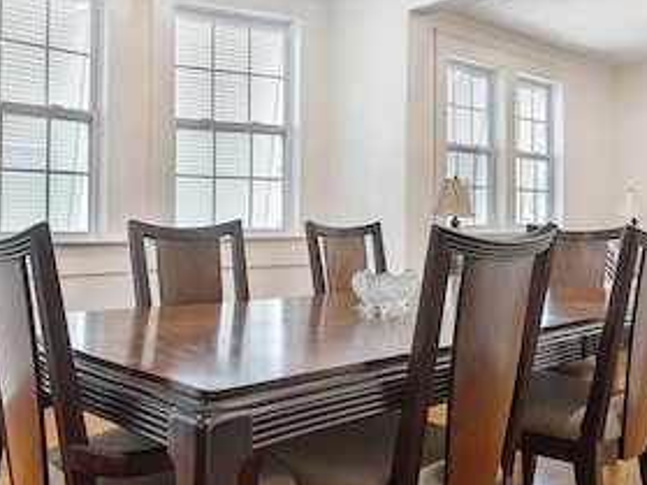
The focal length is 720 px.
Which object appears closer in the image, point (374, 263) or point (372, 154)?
point (374, 263)

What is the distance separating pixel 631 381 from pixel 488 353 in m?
0.82

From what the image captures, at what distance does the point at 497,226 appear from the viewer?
661 centimetres

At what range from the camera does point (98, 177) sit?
419 cm

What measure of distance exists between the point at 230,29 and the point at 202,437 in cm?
395

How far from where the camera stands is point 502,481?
1.84 metres

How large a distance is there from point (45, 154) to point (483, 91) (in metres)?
4.03

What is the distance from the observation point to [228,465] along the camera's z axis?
1304 millimetres

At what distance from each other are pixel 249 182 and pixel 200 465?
3.75 m

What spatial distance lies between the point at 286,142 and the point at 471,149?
2.06 meters

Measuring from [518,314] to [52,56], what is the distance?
327 centimetres

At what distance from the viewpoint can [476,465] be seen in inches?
67.1

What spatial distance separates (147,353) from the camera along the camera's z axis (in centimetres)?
163

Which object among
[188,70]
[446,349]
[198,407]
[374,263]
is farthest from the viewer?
[188,70]

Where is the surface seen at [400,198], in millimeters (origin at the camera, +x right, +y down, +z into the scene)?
(495, -293, 4770)

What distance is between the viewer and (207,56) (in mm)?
4686

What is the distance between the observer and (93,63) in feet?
13.7

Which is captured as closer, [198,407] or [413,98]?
[198,407]

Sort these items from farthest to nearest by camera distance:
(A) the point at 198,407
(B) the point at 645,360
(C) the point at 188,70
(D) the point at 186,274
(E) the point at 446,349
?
(C) the point at 188,70, (D) the point at 186,274, (B) the point at 645,360, (E) the point at 446,349, (A) the point at 198,407

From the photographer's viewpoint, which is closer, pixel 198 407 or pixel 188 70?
pixel 198 407

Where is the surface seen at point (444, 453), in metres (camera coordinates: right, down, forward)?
(0.28, 0.50, 1.73)

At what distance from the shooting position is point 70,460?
1.37 meters

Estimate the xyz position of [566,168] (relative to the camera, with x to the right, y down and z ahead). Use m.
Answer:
(2.46, -0.76, 7.44)
